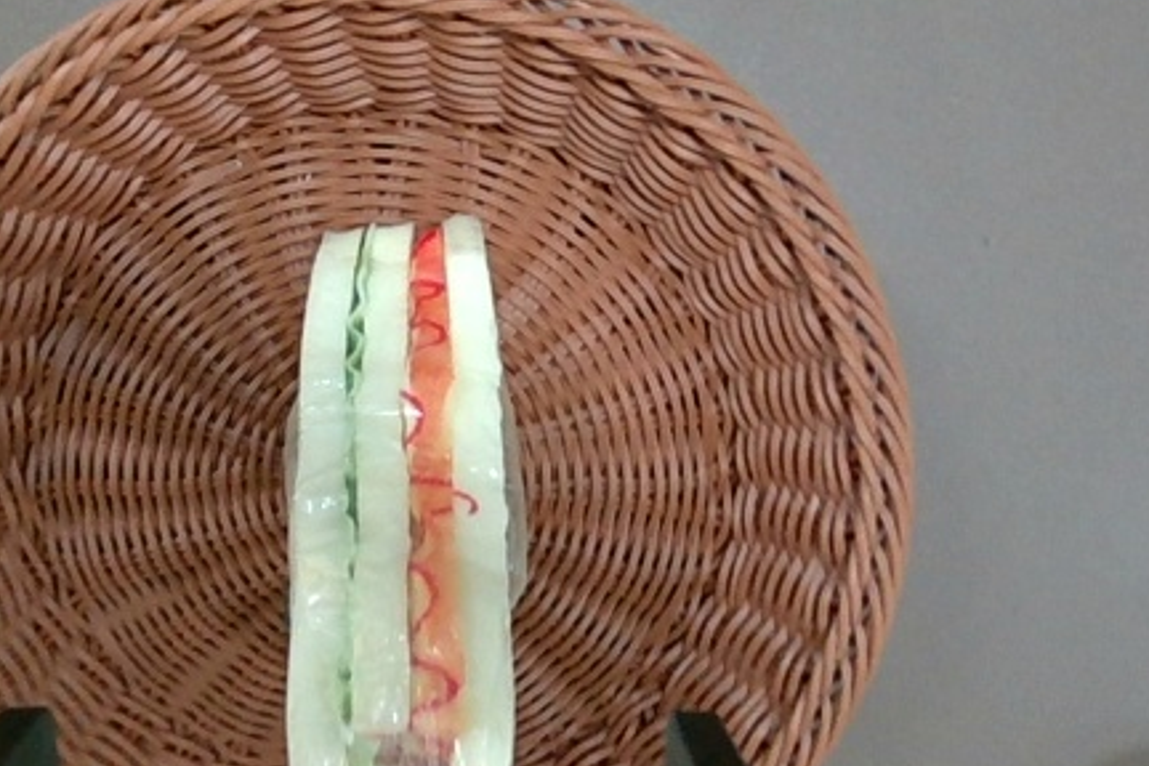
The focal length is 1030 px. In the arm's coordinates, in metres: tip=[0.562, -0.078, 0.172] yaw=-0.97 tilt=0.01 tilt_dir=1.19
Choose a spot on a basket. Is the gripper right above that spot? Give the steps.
Basket: at (70, 376)
Where the gripper would land: (391, 592)
Error right in the picture ~ -0.103 m
Error up in the picture ~ 0.035 m
Picture right, in the arm's axes = (cos(yaw), sin(yaw)) = (cos(-0.97), sin(-0.97)) = (0.565, -0.825)
Picture up, in the arm's axes = (-sin(yaw), cos(yaw)) = (0.825, 0.565)
Move = error right * picture right + error up * picture up = -0.103 * (0.565, -0.825) + 0.035 * (0.825, 0.565) = (-0.029, 0.105) m
New position = tip + move = (0.562, -0.078) + (-0.029, 0.105) = (0.533, 0.027) m
Length of the move = sqrt((-0.029)**2 + 0.105**2) = 0.109 m
Lined up (within 0.02 m)? 0.109 >= 0.02, so no
